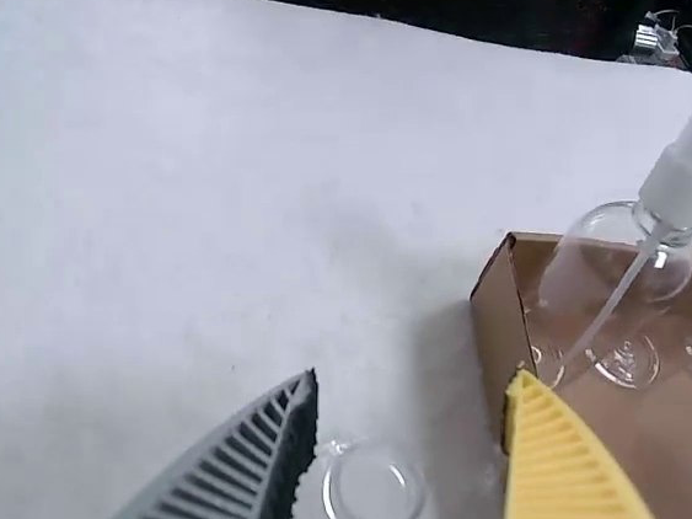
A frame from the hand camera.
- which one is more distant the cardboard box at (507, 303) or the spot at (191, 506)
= cardboard box at (507, 303)
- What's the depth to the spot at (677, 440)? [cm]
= 23.4
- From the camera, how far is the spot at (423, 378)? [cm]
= 23.1
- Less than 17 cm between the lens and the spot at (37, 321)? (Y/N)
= N.
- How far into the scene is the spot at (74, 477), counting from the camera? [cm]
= 19.2
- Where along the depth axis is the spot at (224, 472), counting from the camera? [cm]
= 9.0
